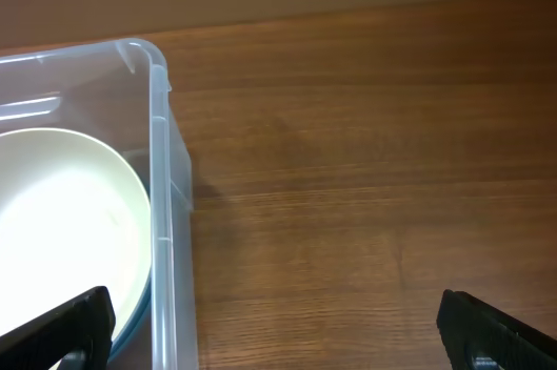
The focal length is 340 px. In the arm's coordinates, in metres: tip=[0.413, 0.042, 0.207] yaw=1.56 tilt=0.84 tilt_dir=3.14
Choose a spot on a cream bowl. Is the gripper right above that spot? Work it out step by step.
Cream bowl: at (45, 233)
Spot straight below the gripper: (286, 321)
Offset right in the image ≈ -0.208 m
Offset up in the image ≈ 0.066 m
Image right, in the arm's axes = (cos(yaw), sin(yaw)) = (cos(1.56), sin(1.56)) = (0.011, 1.000)
Image up, in the arm's axes = (-sin(yaw), cos(yaw)) = (-1.000, 0.011)
Move = offset right × image right + offset up × image up = -0.208 × (0.011, 1.000) + 0.066 × (-1.000, 0.011) = (-0.068, -0.207) m
New position = tip + move = (0.413, 0.042) + (-0.068, -0.207) = (0.345, -0.165) m
Length of the move = √((-0.068)² + (-0.207)²) = 0.218 m
Lined up (within 0.02 m)? 0.218 ≥ 0.02, so no
